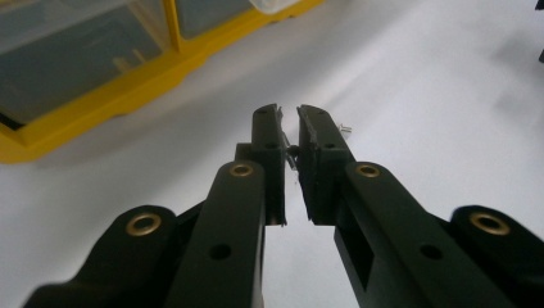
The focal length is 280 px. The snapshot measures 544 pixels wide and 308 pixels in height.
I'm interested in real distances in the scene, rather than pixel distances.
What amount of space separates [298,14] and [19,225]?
29.0 cm

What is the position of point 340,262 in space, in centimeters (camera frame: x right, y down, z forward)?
(5.2, 8.2, 20.9)

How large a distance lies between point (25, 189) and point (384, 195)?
0.226 meters

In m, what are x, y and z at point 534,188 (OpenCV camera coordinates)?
(0.258, 0.033, 0.271)

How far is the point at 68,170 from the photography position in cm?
19.5

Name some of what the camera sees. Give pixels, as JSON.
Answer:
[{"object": "small metal screw", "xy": [291, 154]}]

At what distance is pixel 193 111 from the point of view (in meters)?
0.231

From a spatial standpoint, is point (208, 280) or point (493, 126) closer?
point (208, 280)

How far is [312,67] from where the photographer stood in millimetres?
270

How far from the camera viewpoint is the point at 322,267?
0.205 meters

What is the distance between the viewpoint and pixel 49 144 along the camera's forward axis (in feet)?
0.598

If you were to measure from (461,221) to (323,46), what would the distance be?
9.93 inches

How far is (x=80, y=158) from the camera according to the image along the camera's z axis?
7.85 inches

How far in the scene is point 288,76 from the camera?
0.261m

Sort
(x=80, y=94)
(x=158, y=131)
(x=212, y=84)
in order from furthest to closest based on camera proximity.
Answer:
1. (x=212, y=84)
2. (x=158, y=131)
3. (x=80, y=94)

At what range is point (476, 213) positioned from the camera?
0.218ft

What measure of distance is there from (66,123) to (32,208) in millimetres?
60

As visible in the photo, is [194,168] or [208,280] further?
[194,168]
